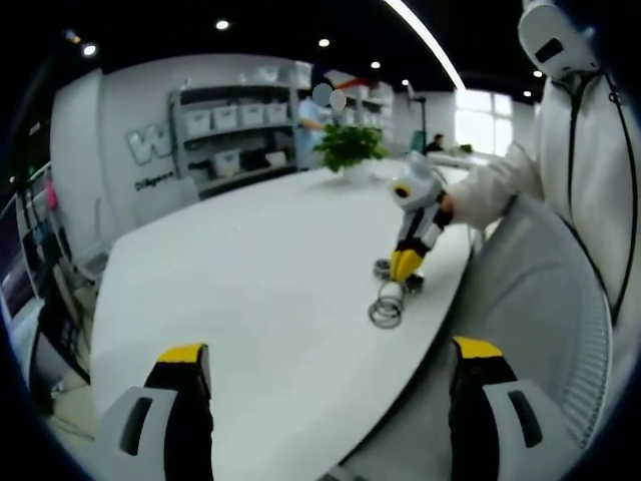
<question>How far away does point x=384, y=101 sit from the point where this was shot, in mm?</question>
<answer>Somewhere near 3622mm.</answer>
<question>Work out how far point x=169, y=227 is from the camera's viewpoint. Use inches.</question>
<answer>Roughly 27.5in from the viewpoint.</answer>
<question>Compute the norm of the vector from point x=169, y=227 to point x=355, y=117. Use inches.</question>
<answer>137.8in or so.</answer>
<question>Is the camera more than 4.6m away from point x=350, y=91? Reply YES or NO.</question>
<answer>NO</answer>
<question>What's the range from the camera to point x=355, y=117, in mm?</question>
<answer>Estimated at 3215mm.</answer>
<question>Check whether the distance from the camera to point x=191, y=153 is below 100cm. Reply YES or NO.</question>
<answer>NO</answer>
